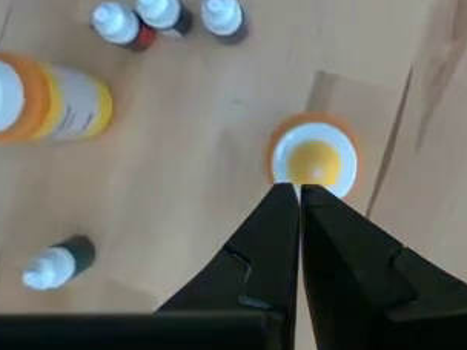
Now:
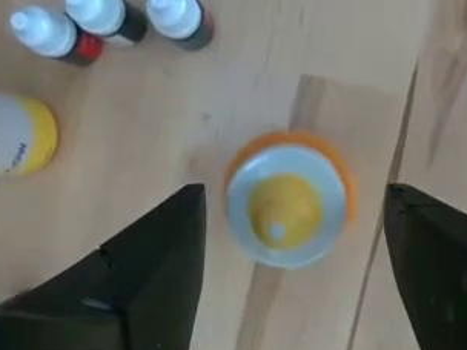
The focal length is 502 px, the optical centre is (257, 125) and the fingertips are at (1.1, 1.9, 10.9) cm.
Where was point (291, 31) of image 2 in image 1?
[311, 34]
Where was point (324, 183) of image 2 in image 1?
[345, 153]
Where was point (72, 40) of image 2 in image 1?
[136, 31]
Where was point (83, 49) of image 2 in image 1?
[142, 39]
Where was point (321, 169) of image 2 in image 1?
[344, 142]
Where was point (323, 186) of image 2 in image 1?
[344, 155]
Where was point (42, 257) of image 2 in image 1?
[95, 208]
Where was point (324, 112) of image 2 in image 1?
[335, 102]
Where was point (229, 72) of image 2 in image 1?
[259, 65]
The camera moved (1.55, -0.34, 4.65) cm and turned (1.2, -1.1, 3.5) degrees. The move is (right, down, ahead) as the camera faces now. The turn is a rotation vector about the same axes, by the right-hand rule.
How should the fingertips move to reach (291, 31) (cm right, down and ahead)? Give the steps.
In image 1: (311, 34)
Lens distortion: small
With the camera's turn undone = (311, 34) rotated by (-1.2, 1.1, -3.5) degrees = (315, 41)
Disparity in x = 315 - 291 = 24 px
Pixels from centre = 315 - 257 = 58 px
Depth = (focal length · move right - pixels from centre · move ahead) / disparity = (502 · 1.55 - 58 · 4.65) / 24 = (778.1 - 269.7) / 24 = 508.4 / 24 = 21.2 cm
Right of the camera = (x - centre x) · depth / focal length = (291 - 257) · 21.2 / 502 = 1.4 cm
Down from the camera = (y - centre y) · depth / focal length = (31 - 125) · 21.2 / 502 = -4.0 cm
From the fingertips = (right, down, depth) - fingertips = (1.4, -4.0, 21.2) - (1.1, 1.9, 10.9) = (0.3, -5.9, 10.3) cm
If I closed now, would that point be between the fingertips? no
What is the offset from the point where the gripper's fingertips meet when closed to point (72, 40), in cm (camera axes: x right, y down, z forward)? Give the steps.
In image 1: (136, 31)
Lens distortion: small
With the camera's turn undone = (136, 31) rotated by (-1.2, 1.1, -3.5) degrees = (141, 49)
Disparity in x = 141 - 72 = 69 px
Pixels from centre = 141 - 257 = -116 px
Depth = (focal length · move right - pixels from centre · move ahead) / disparity = (502 · 1.55 - (-116) · 4.65) / 69 = (778.1 - (-539.4)) / 69 = 1317.5 / 69 = 19.1 cm
Right of the camera = (x - centre x) · depth / focal length = (72 - 257) · 19.1 / 502 = -7.0 cm
Down from the camera = (y - centre y) · depth / focal length = (40 - 125) · 19.1 / 502 = -3.2 cm
From the fingertips = (right, down, depth) - fingertips = (-7.0, -3.2, 19.1) - (1.1, 1.9, 10.9) = (-8.1, -5.1, 8.2) cm
If I closed now, would that point be between the fingertips? no
